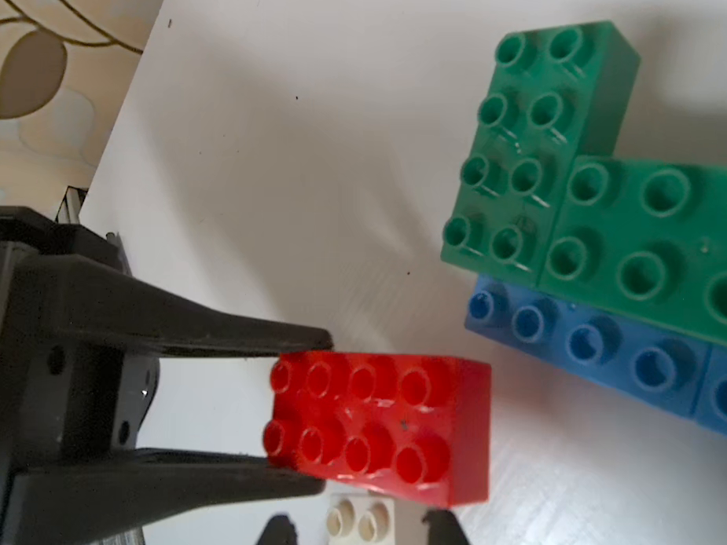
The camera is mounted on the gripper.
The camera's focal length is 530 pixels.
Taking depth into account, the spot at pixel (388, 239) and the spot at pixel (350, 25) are four inches apart.
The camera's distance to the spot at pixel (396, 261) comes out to eight inches.
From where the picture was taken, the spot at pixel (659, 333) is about four inches away.
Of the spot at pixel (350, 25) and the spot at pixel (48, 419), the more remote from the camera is the spot at pixel (350, 25).
